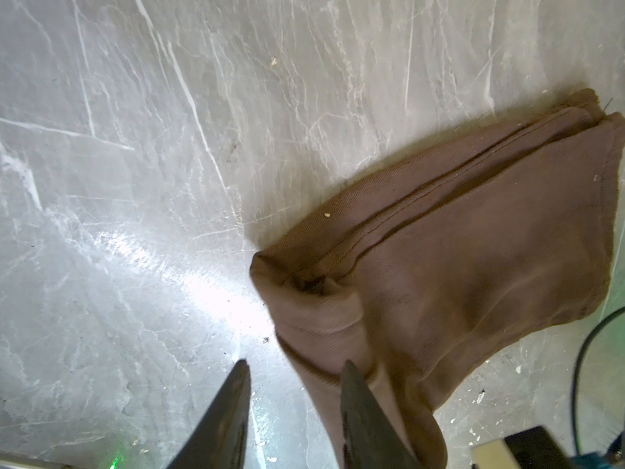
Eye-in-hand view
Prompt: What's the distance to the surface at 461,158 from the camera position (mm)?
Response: 223 mm from the camera.

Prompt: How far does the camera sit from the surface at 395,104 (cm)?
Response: That's 19.0 cm.

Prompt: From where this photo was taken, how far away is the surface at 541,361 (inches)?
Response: About 15.5 in.

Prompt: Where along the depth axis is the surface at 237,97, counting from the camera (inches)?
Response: Maybe 6.2 in.

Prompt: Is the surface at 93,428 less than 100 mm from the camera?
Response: No

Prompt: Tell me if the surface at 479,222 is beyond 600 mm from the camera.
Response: No

